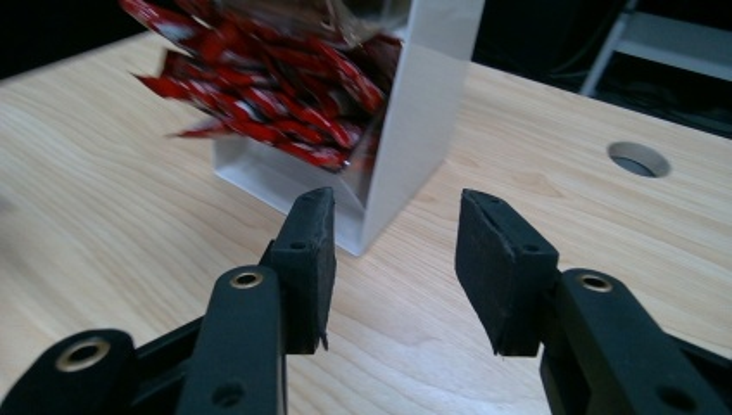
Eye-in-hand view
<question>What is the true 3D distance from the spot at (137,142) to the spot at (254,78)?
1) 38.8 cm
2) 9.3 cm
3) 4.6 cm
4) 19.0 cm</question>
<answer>4</answer>
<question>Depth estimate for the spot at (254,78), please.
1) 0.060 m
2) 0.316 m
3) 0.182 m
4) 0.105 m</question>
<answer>3</answer>
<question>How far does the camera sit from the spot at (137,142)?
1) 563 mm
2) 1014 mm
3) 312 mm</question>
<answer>3</answer>
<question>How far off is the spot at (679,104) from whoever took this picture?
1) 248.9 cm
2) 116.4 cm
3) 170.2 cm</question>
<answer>3</answer>
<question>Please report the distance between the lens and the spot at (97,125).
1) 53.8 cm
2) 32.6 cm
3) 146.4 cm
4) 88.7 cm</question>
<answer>2</answer>
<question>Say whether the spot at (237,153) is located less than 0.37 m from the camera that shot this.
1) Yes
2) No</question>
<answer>1</answer>
